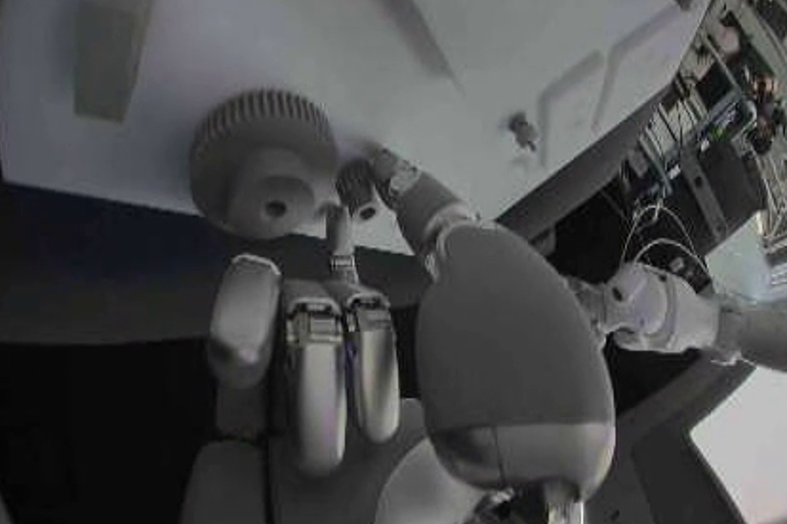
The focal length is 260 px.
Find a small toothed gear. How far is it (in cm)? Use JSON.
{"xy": [262, 155], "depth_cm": 7.6}
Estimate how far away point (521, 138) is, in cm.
14.6
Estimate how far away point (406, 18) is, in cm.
7.4
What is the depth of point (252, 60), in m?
0.062
